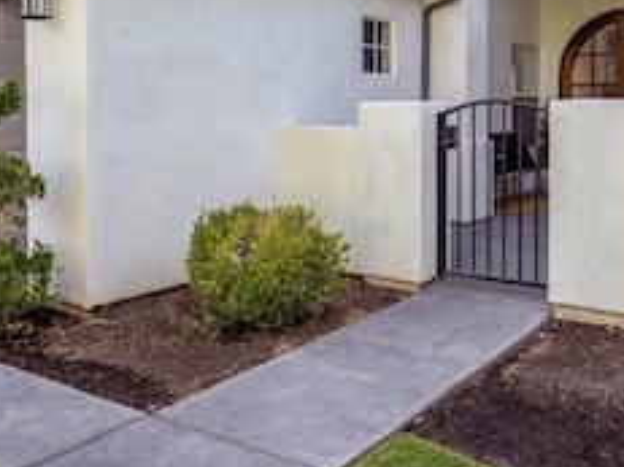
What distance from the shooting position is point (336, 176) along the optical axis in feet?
24.1

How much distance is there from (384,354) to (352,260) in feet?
6.79

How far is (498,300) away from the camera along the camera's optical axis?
20.9 feet

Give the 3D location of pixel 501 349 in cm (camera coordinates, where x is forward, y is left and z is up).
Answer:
(525, -134, -77)

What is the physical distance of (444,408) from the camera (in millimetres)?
4475

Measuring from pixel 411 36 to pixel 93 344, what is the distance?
597 cm

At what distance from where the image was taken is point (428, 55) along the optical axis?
10040 mm

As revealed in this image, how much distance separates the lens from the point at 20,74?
6.83m

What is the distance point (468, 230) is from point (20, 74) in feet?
17.7

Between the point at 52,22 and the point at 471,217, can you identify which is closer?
the point at 52,22

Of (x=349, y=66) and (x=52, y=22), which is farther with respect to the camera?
(x=349, y=66)

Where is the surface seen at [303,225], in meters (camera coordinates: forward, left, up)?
(6.20, 0.04, 0.11)

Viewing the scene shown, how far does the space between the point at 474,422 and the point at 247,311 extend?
209cm

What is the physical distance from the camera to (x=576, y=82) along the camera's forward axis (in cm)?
1250

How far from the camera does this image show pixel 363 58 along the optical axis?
350 inches

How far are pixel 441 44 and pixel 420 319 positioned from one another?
17.0 feet

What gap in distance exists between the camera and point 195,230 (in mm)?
6250

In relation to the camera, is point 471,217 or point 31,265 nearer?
point 31,265

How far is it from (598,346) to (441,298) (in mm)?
1537

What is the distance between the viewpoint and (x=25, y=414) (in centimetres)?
458

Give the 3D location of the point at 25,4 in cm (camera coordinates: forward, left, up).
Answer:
(604, 231, 190)
